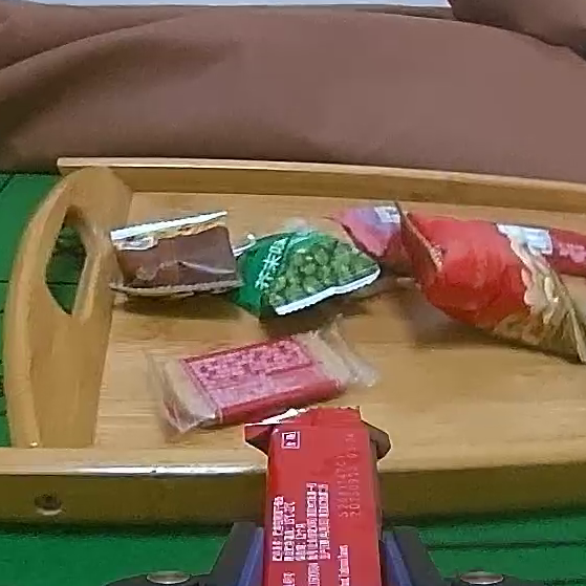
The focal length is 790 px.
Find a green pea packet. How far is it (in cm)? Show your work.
Pixel: (290, 272)
Edge pixels: (239, 287), (356, 248)
Size in the image = sqrt((356 - 239)**2 + (287 - 248)**2) = 123 px
Real size ~ 5.0 cm
Depth = focal length * real size / size in the image = 790 * 5.0 / 123 = 32.1 cm
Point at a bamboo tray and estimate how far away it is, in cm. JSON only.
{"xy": [459, 418], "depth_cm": 28.0}
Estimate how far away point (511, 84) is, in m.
0.542
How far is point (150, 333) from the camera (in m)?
0.303
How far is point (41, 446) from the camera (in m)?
0.219
